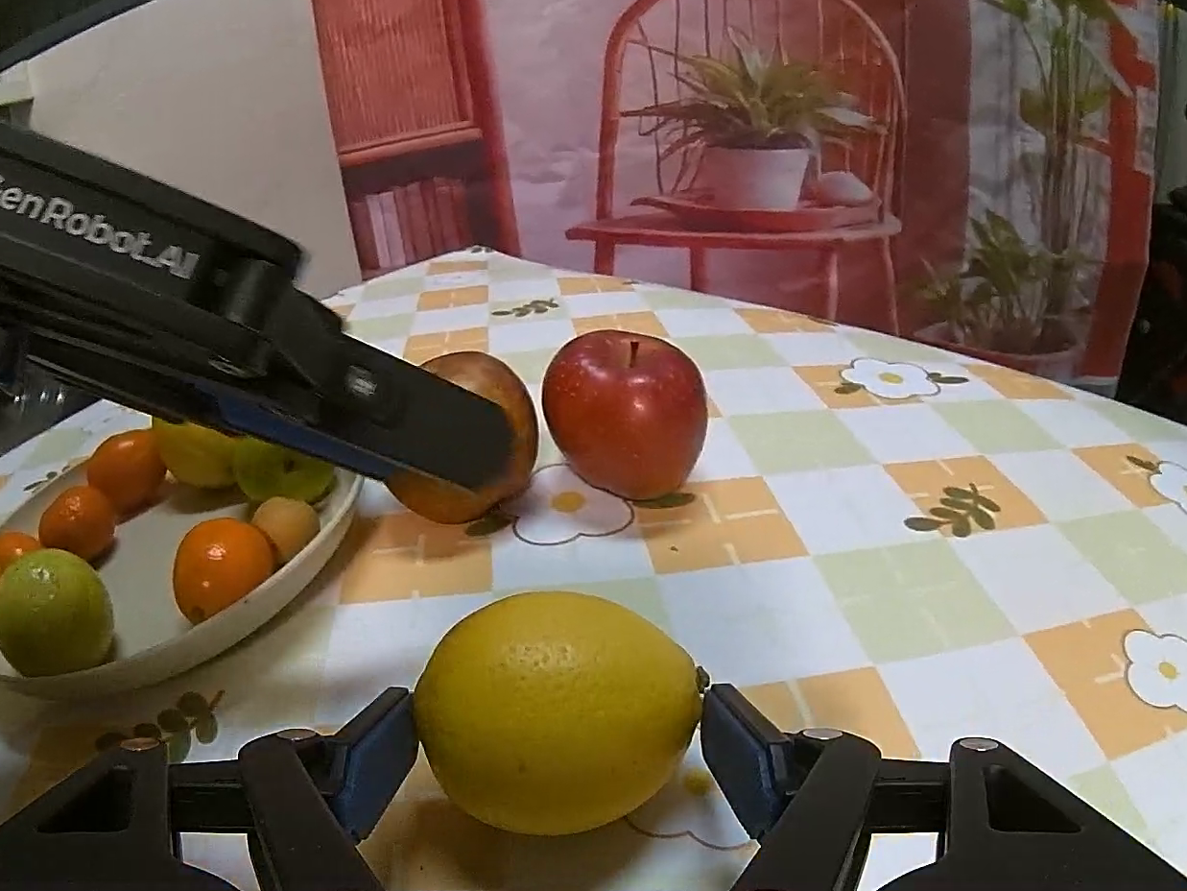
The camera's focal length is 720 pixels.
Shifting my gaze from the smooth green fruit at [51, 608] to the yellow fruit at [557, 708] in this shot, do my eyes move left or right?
right
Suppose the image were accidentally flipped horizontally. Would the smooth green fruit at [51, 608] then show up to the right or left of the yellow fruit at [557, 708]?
right
